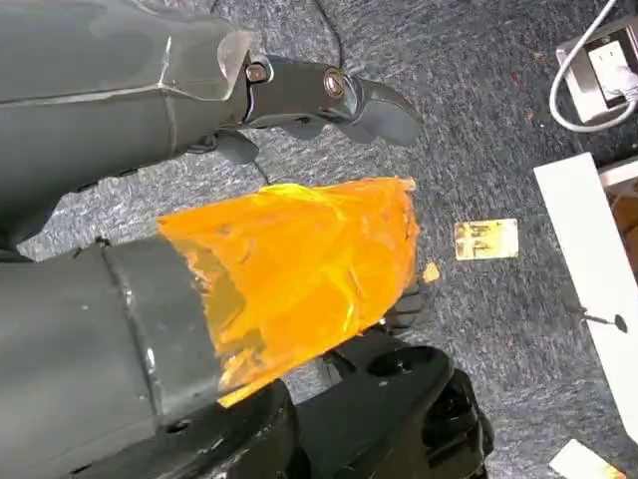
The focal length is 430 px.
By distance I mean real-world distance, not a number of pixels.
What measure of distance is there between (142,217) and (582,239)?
0.63m

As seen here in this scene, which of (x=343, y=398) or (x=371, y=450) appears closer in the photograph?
(x=371, y=450)

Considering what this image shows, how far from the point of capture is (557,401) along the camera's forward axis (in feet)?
1.97

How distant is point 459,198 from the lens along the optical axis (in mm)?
599

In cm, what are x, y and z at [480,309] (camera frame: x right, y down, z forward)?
(23.0, 10.0, 60.8)

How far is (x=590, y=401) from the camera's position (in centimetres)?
59.3

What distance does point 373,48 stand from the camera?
23.82 inches

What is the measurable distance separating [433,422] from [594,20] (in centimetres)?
57.5

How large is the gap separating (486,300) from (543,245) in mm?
107

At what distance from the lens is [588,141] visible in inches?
22.05

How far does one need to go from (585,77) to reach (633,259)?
0.789 ft

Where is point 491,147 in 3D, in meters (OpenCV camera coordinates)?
(0.236, -0.126, 0.586)

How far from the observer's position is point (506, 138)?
0.58m

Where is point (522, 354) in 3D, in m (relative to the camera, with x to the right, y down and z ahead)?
(0.288, 0.163, 0.604)

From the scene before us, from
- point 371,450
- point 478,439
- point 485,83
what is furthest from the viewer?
point 485,83

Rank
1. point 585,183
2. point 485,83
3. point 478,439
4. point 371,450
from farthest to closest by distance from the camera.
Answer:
point 485,83 → point 585,183 → point 478,439 → point 371,450

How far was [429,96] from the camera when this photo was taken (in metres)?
0.60

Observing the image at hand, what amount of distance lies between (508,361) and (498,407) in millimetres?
71

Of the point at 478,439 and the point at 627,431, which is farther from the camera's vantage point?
the point at 627,431

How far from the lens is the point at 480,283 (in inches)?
23.82

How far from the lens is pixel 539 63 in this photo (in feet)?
1.86

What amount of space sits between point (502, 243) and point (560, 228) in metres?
0.07
